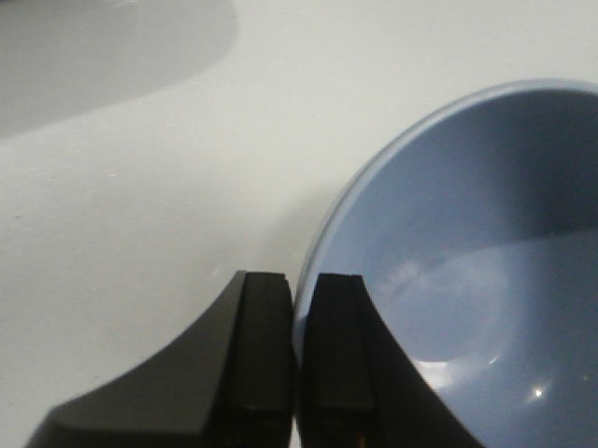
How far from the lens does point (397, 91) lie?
0.375 metres

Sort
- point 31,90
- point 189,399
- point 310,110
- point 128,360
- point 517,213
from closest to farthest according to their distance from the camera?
point 189,399, point 517,213, point 128,360, point 31,90, point 310,110

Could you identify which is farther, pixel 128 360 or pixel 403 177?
pixel 128 360

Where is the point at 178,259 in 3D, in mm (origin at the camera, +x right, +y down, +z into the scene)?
(-80, 37, 302)

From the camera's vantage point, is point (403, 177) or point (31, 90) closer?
point (403, 177)

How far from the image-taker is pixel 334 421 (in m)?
0.074

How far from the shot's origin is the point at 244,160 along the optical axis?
12.98 inches

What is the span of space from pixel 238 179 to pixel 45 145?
0.411 feet

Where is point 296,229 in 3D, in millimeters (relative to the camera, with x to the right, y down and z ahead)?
(-2, 19, 329)

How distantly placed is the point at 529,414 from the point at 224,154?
24.1cm

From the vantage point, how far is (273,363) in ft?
0.274

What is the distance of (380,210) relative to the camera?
0.135 metres

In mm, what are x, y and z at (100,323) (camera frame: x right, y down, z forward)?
(-122, 74, 282)

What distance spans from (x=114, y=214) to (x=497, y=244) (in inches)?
9.22

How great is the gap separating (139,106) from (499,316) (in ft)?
0.861

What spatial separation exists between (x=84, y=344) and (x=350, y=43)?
29.1cm

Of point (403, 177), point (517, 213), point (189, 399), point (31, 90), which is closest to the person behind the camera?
point (189, 399)

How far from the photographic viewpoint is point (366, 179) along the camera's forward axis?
0.123 metres

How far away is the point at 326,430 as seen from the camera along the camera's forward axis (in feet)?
0.244

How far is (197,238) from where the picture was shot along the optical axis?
0.308 metres

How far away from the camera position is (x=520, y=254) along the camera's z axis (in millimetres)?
159

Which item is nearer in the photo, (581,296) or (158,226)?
(581,296)

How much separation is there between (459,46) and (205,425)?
407 millimetres
